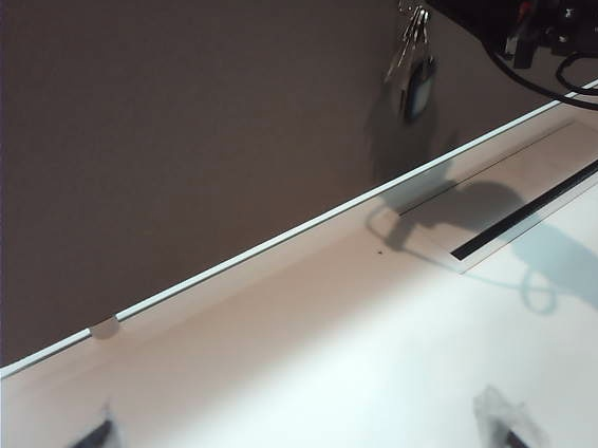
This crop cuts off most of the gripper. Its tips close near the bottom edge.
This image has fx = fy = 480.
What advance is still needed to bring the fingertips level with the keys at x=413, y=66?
444 mm
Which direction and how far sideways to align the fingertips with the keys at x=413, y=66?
71 mm to the right
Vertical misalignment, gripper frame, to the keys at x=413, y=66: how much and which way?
4 mm up
